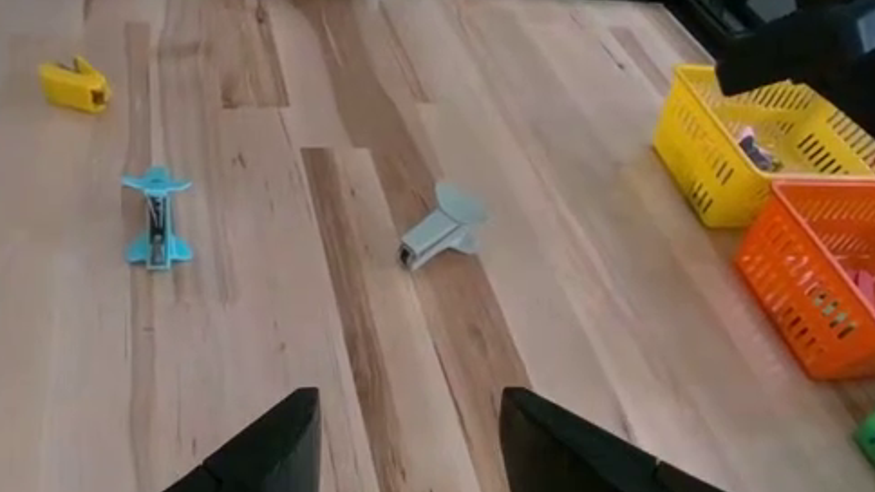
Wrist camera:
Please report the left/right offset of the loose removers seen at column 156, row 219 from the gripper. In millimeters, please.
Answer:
left: 111 millimeters
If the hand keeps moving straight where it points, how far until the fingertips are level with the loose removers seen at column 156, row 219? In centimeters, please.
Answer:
about 18.0 centimeters
